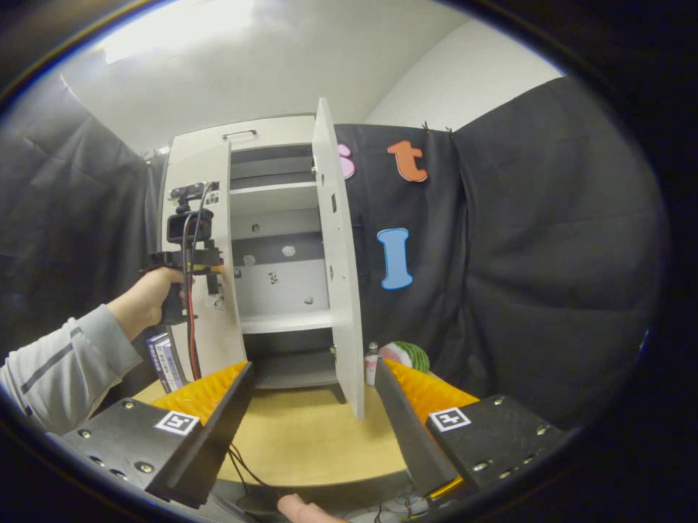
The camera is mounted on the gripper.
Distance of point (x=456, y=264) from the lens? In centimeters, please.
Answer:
109 cm
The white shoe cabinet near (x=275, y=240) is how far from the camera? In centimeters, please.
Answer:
89 cm
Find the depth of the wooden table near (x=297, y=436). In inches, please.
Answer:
18 in
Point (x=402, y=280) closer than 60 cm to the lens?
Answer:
No
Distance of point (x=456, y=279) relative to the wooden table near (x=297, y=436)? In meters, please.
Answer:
1.03 m
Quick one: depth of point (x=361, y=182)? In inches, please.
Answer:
40 in
